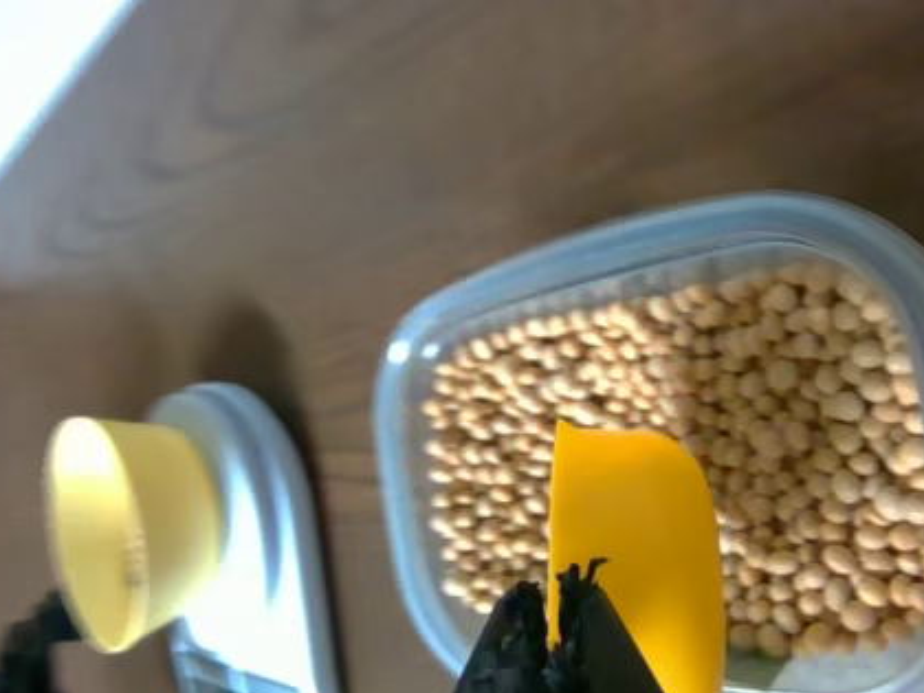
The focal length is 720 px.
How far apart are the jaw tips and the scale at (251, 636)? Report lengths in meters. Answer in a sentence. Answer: The scale at (251, 636) lies roughly 0.338 metres from the fingertips.
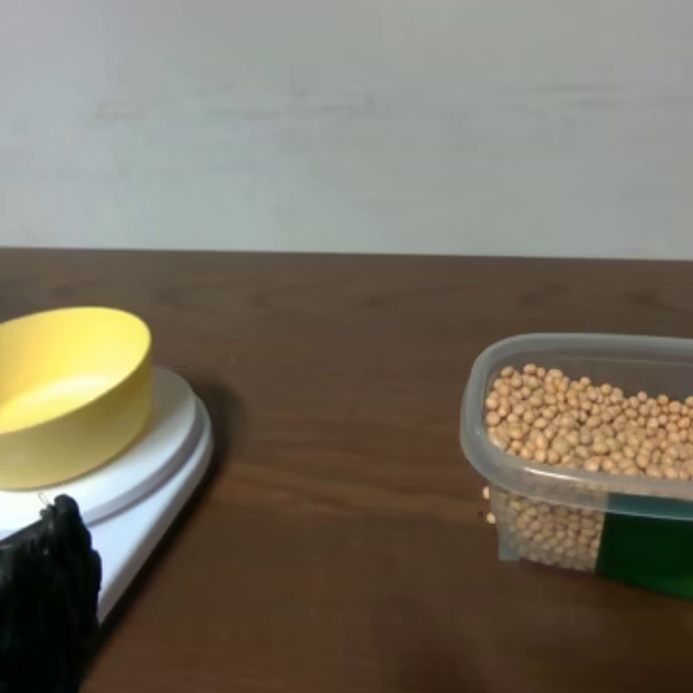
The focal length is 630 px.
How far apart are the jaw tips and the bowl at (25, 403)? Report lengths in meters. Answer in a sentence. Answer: The bowl at (25, 403) lies roughly 0.338 metres from the fingertips.
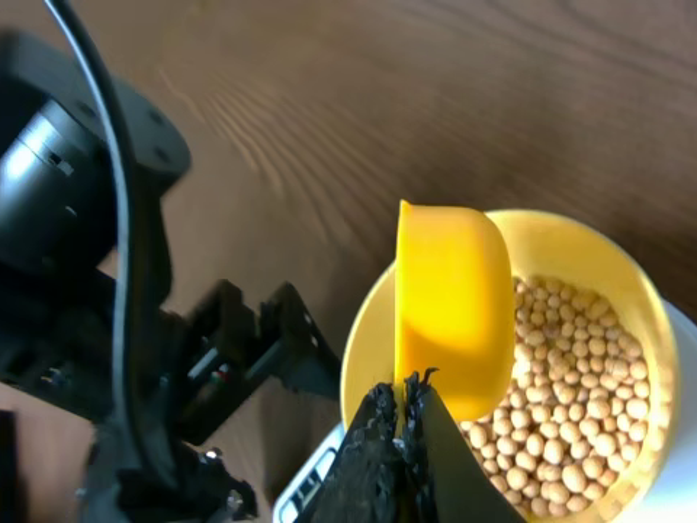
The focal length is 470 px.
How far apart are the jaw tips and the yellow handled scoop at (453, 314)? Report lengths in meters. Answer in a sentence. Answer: The yellow handled scoop at (453, 314) lies roughly 0.031 metres from the fingertips.
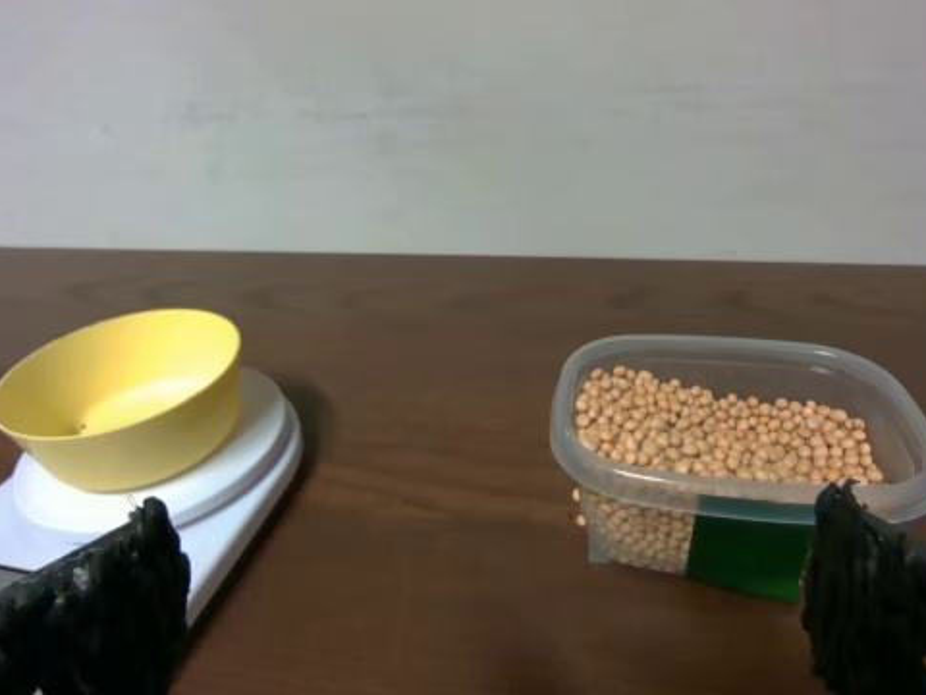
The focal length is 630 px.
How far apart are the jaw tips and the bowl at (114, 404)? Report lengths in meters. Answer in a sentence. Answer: The bowl at (114, 404) lies roughly 0.334 metres from the fingertips.
